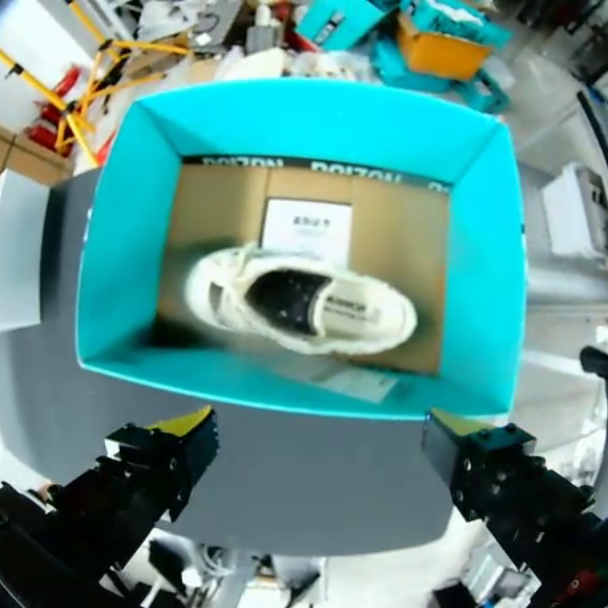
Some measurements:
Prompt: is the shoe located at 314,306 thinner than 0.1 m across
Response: yep

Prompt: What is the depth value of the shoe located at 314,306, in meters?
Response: That's 0.283 m.

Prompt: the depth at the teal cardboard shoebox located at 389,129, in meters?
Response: Maybe 0.249 m.

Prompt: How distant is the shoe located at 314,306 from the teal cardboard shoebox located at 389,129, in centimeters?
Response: About 20.9 cm, straight-line.

